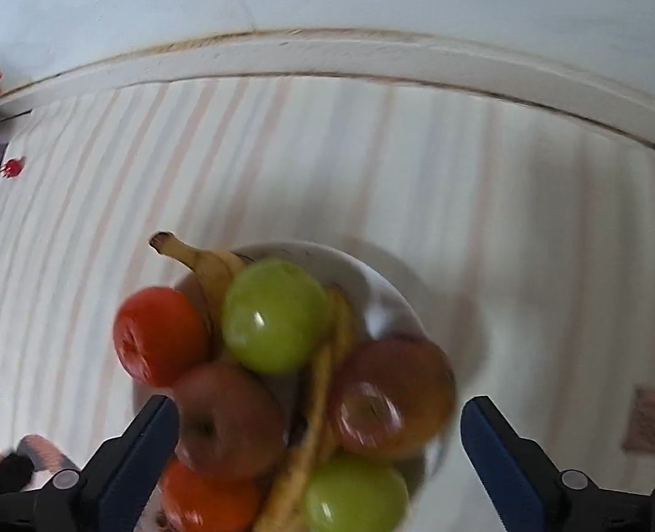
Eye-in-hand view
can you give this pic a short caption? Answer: assorted fruit on a striped surface
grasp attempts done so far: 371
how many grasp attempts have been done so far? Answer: 371 grasp attempts
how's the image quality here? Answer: it's a bit soft and grainy, with shiny highlights on some of the fruit.
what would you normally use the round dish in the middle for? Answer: it's normally used for holding or serving food.
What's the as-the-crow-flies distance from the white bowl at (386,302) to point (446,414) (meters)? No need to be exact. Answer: 0.08
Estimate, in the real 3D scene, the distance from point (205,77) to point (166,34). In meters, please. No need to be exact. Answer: 0.07
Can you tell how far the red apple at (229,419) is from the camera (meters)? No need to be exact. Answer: 0.16
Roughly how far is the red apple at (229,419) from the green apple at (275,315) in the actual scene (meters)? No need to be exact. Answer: 0.05
